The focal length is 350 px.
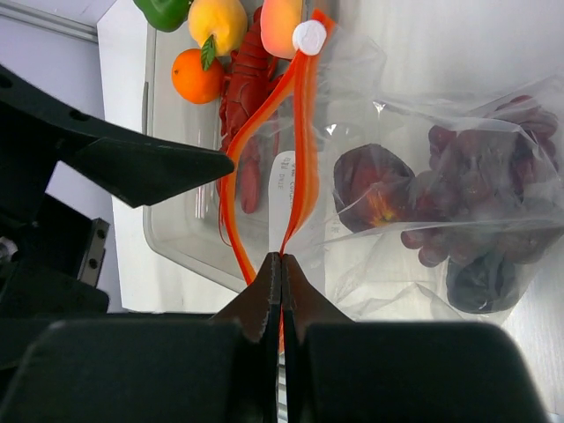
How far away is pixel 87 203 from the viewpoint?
833 millimetres

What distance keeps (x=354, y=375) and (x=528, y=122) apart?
327mm

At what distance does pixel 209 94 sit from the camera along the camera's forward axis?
50.3 centimetres

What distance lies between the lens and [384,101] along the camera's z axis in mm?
364

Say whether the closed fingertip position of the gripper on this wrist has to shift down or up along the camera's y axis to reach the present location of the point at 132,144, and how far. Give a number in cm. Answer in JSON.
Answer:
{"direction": "up", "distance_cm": 5.6}

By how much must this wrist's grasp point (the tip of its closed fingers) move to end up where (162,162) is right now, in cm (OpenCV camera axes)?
(-6.6, -4.9, 4.2)

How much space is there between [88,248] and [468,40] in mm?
350

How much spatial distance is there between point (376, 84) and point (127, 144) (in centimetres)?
28.2

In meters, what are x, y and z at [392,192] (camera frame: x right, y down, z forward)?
(0.097, -0.021, 0.313)

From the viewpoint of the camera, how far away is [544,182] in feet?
0.89

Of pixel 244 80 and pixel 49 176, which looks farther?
pixel 244 80

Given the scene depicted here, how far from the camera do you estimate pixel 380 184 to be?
316 mm

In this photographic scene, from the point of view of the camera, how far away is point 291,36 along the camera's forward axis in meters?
0.36

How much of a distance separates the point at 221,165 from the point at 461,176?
0.698ft

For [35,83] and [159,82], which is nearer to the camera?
[159,82]

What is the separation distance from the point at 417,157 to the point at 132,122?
63.4 centimetres

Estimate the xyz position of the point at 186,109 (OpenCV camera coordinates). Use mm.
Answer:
(-159, -169, 550)

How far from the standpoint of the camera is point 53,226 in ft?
0.60

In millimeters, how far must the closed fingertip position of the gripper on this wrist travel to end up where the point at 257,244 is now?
348

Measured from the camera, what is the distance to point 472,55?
31.0 cm

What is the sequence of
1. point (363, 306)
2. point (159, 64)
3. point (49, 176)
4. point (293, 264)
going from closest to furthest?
point (293, 264)
point (49, 176)
point (363, 306)
point (159, 64)

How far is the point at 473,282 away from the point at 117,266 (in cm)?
81.8

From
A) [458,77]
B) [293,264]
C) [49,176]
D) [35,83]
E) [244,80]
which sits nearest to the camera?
[293,264]

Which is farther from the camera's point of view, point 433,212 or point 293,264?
point 433,212

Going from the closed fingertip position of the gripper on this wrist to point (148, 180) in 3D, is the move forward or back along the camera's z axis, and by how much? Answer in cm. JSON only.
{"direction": "forward", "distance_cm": 5.1}

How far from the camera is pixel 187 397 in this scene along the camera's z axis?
30 mm

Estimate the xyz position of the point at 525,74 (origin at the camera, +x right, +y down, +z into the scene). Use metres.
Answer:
(0.201, -0.118, 0.285)
